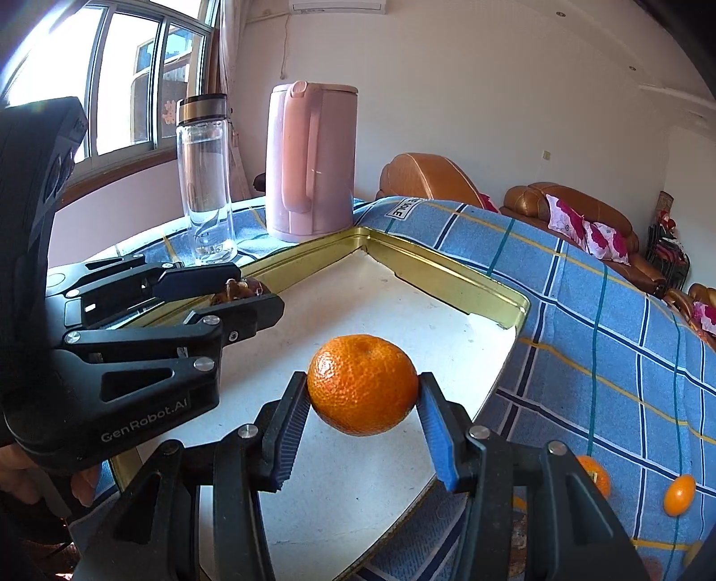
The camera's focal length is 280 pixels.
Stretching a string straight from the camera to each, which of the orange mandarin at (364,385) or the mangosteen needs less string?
the orange mandarin
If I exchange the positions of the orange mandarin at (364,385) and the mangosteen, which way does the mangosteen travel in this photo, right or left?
right
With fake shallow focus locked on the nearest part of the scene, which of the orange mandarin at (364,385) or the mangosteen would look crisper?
the orange mandarin
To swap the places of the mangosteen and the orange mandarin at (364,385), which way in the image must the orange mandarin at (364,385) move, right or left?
left
